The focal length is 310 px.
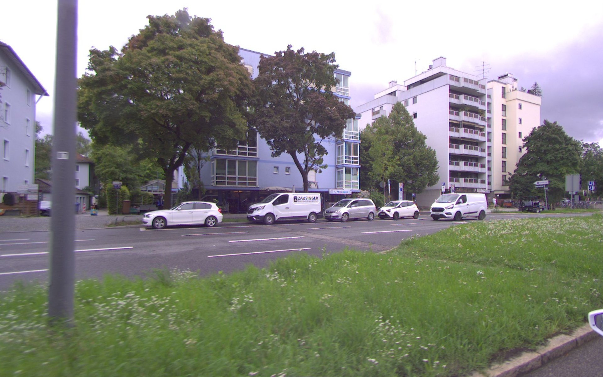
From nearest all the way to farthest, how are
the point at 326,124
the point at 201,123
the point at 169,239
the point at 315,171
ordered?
the point at 169,239 < the point at 201,123 < the point at 326,124 < the point at 315,171

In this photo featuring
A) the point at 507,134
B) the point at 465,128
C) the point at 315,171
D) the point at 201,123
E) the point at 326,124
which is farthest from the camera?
the point at 507,134

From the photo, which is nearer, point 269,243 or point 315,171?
point 269,243

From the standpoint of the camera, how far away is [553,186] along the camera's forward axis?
5869 centimetres

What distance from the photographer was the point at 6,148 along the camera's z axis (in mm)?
24410

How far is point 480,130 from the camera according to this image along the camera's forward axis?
57683mm

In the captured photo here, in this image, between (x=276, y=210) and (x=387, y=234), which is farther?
(x=276, y=210)

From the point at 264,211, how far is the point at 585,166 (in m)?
78.8

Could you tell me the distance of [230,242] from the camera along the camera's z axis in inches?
382

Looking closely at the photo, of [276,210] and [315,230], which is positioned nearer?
[315,230]

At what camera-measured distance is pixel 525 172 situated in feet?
191

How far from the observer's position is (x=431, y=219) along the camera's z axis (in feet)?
70.1

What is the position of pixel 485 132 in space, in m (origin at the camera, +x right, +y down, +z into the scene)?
(37.52, -11.57, 63.87)

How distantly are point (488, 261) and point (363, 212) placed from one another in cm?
1642

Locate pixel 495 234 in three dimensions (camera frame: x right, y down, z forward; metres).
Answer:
(5.96, 1.30, 9.64)

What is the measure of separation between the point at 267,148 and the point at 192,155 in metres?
8.31

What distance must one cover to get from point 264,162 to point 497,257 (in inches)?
1067

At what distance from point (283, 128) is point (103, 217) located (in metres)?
12.6

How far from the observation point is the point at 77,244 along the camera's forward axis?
9445 mm

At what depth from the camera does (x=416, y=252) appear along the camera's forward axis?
7.44 meters

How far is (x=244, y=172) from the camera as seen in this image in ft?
96.7

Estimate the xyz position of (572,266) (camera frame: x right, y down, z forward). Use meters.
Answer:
(4.95, 1.34, 5.70)

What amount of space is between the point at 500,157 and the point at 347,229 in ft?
212
